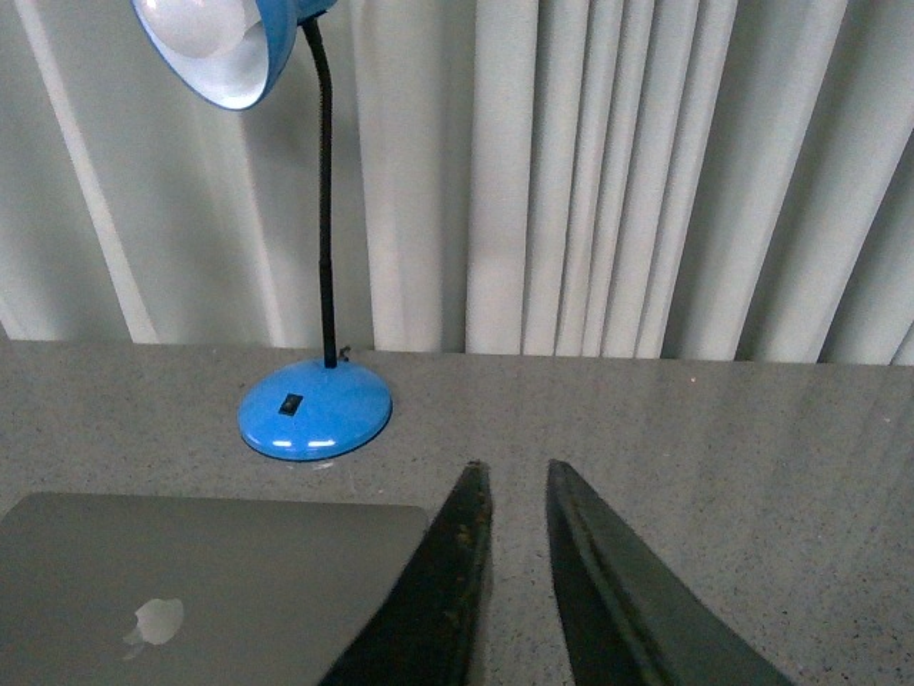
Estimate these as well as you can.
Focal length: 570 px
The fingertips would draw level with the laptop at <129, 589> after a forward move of 15.7 cm.
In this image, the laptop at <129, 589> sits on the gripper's left.
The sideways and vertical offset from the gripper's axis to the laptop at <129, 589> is 21.8 cm to the left and 24.2 cm down.
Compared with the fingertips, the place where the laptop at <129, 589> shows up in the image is lower.
